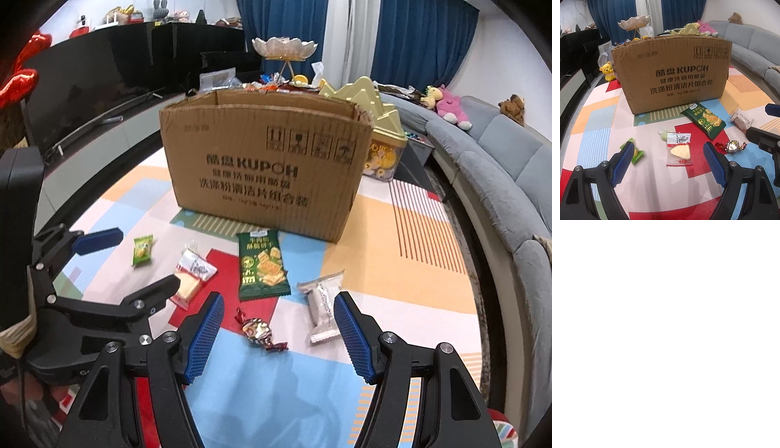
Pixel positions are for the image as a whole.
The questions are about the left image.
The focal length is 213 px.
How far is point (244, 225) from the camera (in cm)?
28.1
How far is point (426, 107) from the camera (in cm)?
150.6
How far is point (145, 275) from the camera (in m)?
0.22
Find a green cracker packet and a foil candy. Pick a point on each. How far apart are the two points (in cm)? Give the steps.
Green cracker packet: at (264, 265), depth ≈ 22.6 cm
Foil candy: at (259, 331), depth ≈ 17.1 cm
Difference across the image ≈ 5.1 cm
Depth difference = 22.6 - 17.1 = 5.5 cm
Total distance = √(difference across the image² + depth difference²) = √(5.1² + 5.5²) = 7.5 cm
